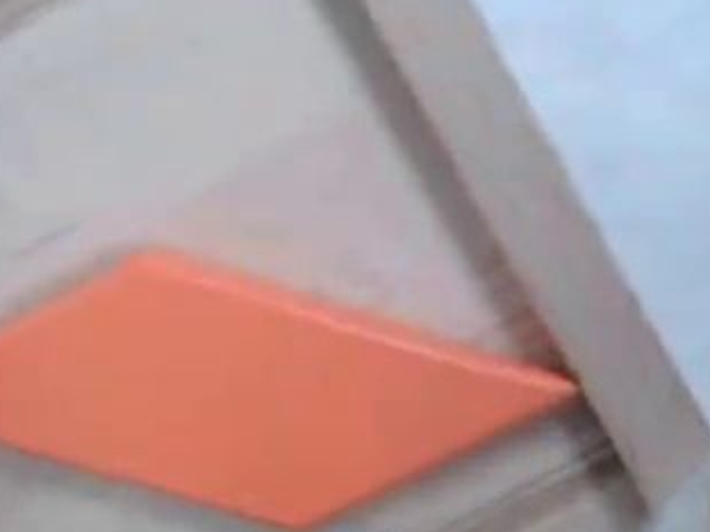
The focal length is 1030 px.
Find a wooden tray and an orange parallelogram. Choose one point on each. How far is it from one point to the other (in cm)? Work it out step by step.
Wooden tray: pixel (221, 57), depth ≈ 12.6 cm
Orange parallelogram: pixel (201, 383), depth ≈ 13.2 cm
Offset in the image plane ≈ 4.0 cm
Depth offset = 13.2 - 12.6 = 0.6 cm
Distance = sqrt(offset in the image plane^2 + depth offset^2) = sqrt(4.0^2 + 0.6^2) = 4.0 cm
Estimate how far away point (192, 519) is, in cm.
13.9
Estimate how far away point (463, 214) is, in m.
0.130
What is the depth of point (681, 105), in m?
0.127
